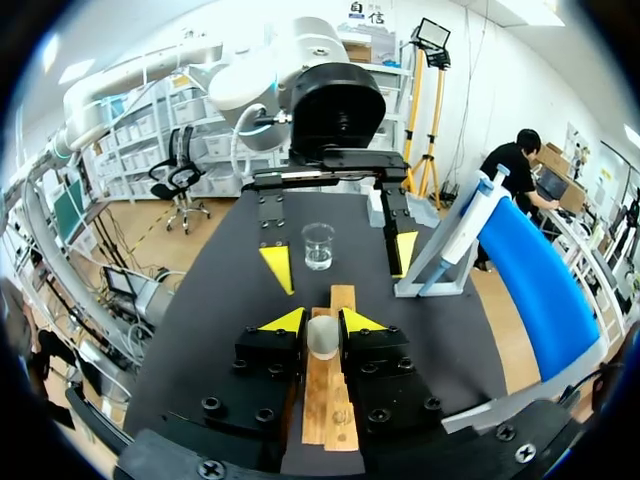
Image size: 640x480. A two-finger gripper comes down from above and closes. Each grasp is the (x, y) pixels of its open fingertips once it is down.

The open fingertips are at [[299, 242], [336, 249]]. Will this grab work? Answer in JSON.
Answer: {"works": true}

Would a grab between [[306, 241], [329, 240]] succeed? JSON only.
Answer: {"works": false, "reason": "too_narrow"}

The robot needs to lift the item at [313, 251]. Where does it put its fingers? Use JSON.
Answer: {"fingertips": [[298, 244], [338, 244]]}

